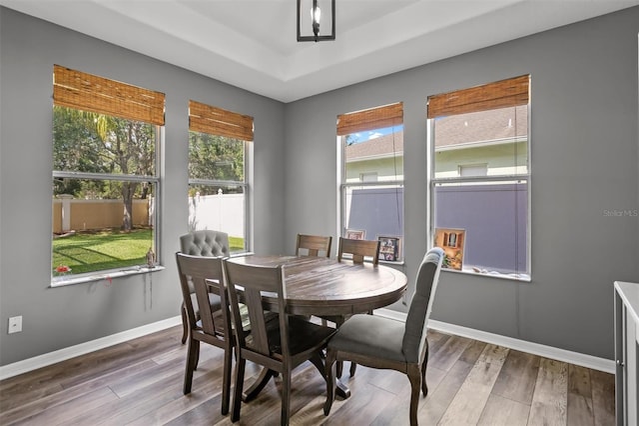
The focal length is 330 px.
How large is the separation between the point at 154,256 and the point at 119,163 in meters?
0.96

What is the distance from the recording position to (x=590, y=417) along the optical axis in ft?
6.37

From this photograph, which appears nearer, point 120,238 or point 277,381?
point 277,381

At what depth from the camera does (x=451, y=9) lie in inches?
104

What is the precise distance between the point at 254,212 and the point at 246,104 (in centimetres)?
138

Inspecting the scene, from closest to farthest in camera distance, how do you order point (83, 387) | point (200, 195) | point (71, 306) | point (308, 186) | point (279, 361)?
point (279, 361)
point (83, 387)
point (71, 306)
point (200, 195)
point (308, 186)

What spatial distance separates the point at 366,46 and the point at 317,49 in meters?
0.63

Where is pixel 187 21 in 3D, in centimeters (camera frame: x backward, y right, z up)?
(-290, -117, 170)

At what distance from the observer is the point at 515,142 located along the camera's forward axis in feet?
9.77

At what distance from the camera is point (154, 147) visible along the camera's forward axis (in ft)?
10.9

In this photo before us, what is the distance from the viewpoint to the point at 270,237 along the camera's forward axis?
4.50 meters

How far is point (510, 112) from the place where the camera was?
2.99 m

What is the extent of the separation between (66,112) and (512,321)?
167 inches

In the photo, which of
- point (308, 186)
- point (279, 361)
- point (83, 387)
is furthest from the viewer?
point (308, 186)

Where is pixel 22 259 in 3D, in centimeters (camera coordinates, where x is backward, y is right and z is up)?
(-248, -226, -35)

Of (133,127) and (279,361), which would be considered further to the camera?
(133,127)

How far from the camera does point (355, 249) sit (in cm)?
299

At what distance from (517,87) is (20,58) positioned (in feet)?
13.2

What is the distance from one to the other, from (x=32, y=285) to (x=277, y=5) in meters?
3.03

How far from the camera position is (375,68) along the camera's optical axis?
11.4ft

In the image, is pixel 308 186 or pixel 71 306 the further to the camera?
pixel 308 186

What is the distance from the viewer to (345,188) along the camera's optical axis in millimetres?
4160

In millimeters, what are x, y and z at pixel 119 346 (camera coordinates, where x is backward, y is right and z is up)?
(-2906, -1779, -1185)
